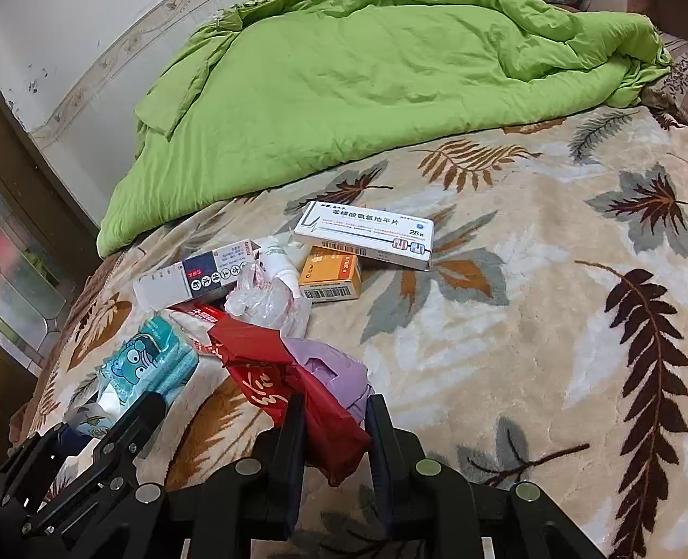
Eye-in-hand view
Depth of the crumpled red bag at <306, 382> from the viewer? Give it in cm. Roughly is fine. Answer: 11
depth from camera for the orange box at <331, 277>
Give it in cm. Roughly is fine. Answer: 26
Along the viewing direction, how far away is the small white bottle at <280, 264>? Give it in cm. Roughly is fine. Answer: 30
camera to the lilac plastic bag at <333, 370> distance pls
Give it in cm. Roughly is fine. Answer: 12
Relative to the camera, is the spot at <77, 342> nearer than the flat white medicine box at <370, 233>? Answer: no
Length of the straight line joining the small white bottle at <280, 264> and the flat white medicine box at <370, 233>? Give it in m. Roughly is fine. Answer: 0.09
